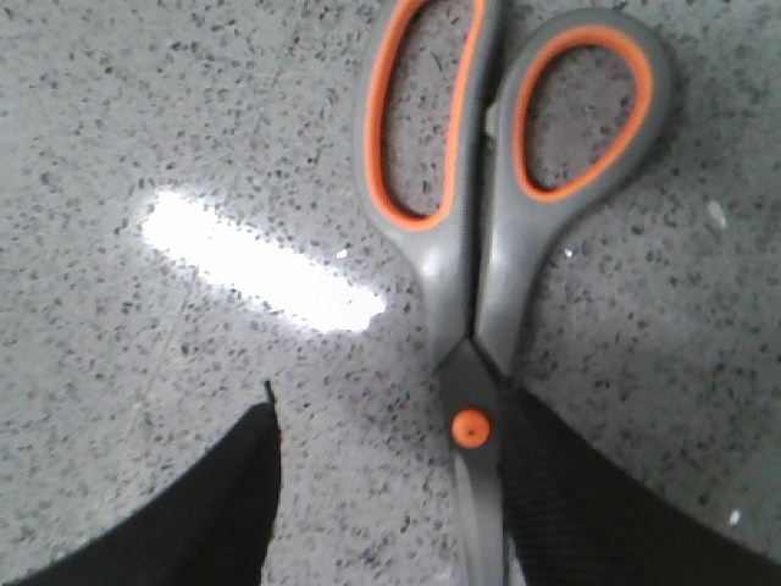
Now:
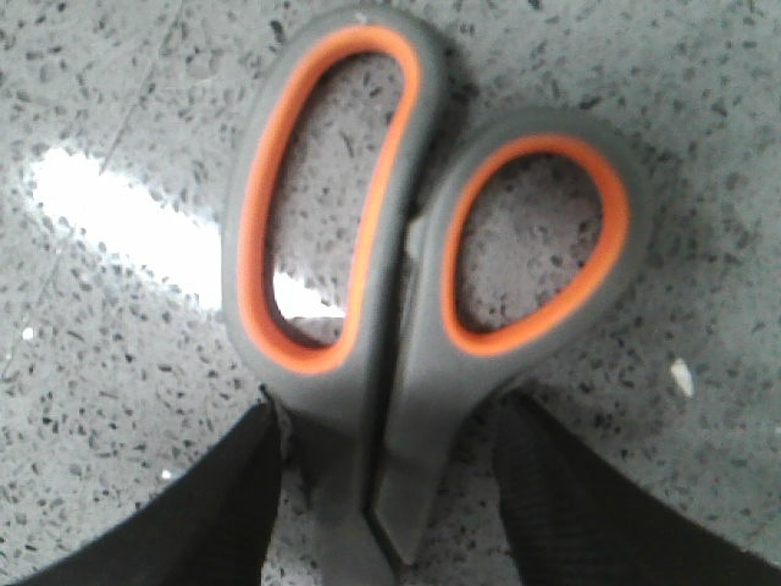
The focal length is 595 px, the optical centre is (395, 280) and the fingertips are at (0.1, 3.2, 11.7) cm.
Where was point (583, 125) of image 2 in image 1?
[613, 17]
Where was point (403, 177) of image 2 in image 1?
[478, 73]
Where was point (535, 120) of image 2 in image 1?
[575, 19]
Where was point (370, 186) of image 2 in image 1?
[455, 90]
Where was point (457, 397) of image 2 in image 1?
[532, 236]
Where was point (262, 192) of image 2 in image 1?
[379, 100]
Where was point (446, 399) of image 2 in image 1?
[524, 238]
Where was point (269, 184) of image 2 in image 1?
[382, 95]
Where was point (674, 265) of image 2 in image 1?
[700, 123]
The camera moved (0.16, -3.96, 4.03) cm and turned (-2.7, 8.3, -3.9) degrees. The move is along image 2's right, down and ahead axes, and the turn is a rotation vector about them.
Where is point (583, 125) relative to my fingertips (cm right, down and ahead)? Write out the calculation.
Same point in image 1: (613, 17)
Lens distortion: small
Without the rotation = (613, 17) rotated by (2.7, -8.3, 3.9) degrees = (541, 7)
Disparity in y = 7 - 125 = -118 px
Pixels from centre = 7 - 280 = -273 px
Depth = (focal length × move down - pixels from centre × move ahead) / disparity = (595 × (-3.96) - (-273) × 4.03) / (-118) = (-2356.2 - (-1100.19)) / (-118) = -1256.01 / (-118) = 10.6 cm
Right of the camera = (x - centre x) × depth / focal length = (583 - 395) × 10.6 / 595 = 3.3 cm
Down from the camera = (y - centre y) × depth / focal length = (125 - 280) × 10.6 / 595 = -2.8 cm
Offset = (right, down, depth) - fingertips = (3.3, -2.8, 10.6) - (0.1, 3.2, 11.7) = (3.2, -6.0, -1.1) cm
Between the fingers? no
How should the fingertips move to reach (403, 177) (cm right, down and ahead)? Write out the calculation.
Same point in image 1: (478, 73)
Lens distortion: small
Without the rotation = (478, 73) rotated by (2.7, -8.3, 3.9) degrees = (407, 47)
Disparity in y = 47 - 177 = -130 px
Pixels from centre = 47 - 280 = -233 px
Depth = (focal length × move down - pixels from centre × move ahead) / disparity = (595 × (-3.96) - (-233) × 4.03) / (-130) = (-2356.2 - (-938.99)) / (-130) = -1417.21 / (-130) = 10.9 cm
Right of the camera = (x - centre x) × depth / focal length = (403 - 395) × 10.9 / 595 = 0.1 cm
Down from the camera = (y - centre y) × depth / focal length = (177 - 280) × 10.9 / 595 = -1.9 cm
Offset = (right, down, depth) - fingertips = (0.1, -1.9, 10.9) - (0.1, 3.2, 11.7) = (0.0, -5.1, -0.8) cm
Between the fingers? no
